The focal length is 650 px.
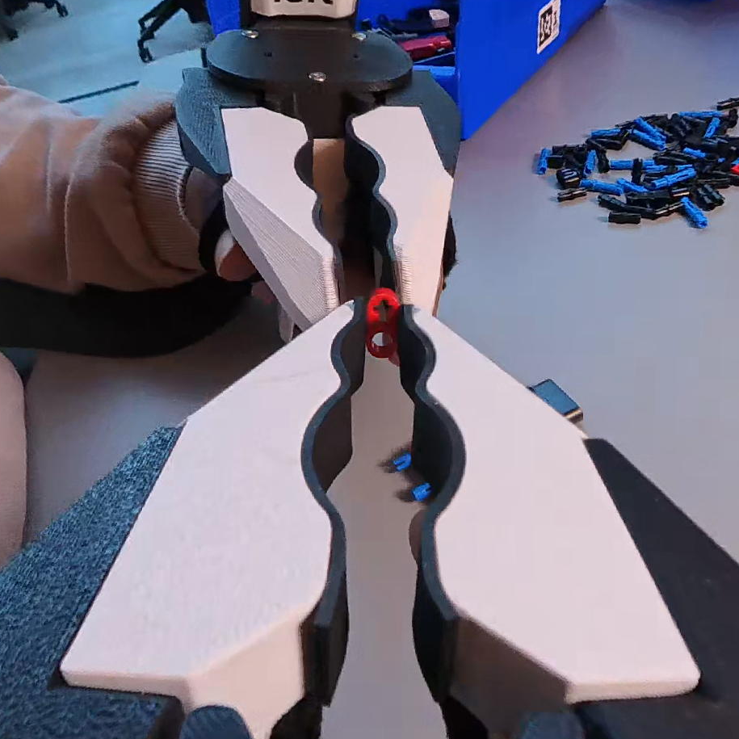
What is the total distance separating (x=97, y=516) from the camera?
8.3 cm

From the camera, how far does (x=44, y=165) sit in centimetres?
33.2

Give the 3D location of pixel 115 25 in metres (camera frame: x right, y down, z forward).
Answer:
(-1.423, -1.947, 3.710)

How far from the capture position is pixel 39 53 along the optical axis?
3.620m

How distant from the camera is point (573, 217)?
34.8 cm

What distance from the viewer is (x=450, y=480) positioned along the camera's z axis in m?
0.088

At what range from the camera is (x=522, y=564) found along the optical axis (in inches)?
2.94

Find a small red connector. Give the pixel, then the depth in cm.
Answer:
(381, 326), 14.4 cm

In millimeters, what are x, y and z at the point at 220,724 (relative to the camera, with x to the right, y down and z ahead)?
(-13, 32, 59)

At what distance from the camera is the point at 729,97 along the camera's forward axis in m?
0.408

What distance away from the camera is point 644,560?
0.246ft
